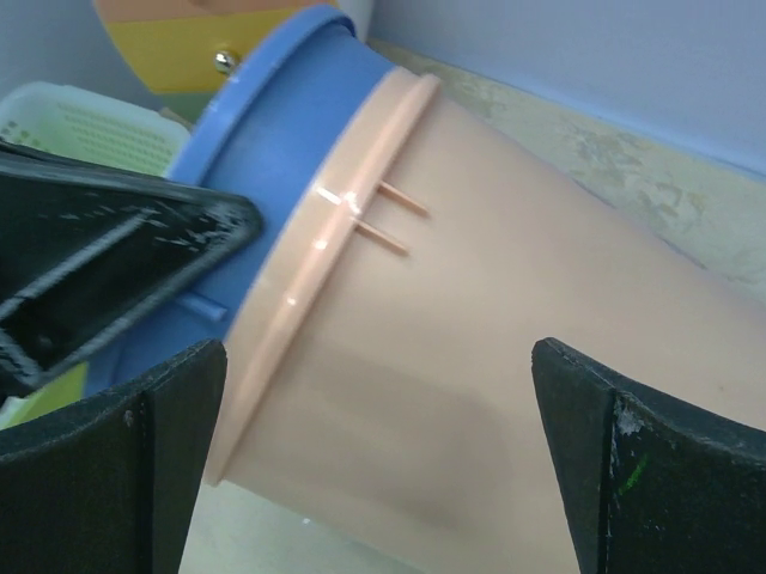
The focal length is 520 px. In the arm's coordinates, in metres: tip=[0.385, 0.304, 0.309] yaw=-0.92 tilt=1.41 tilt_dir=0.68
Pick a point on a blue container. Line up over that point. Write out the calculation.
Blue container: at (279, 113)
Where the gripper would land: (394, 381)
Gap right in the picture ≈ -0.030 m
Gap up in the picture ≈ 0.082 m
Picture right, in the arm's axes = (cos(yaw), sin(yaw)) = (cos(-0.92), sin(-0.92)) = (0.606, -0.796)
Picture up, in the arm's axes = (-sin(yaw), cos(yaw)) = (0.796, 0.606)
Move = gap right × picture right + gap up × picture up = -0.030 × (0.606, -0.796) + 0.082 × (0.796, 0.606) = (0.047, 0.074) m
New position = tip + move = (0.385, 0.304) + (0.047, 0.074) = (0.432, 0.378) m
Distance to move = √(0.047² + 0.074²) = 0.088 m
Lined up to begin with (within 0.02 m)? 0.088 ≥ 0.02, so no
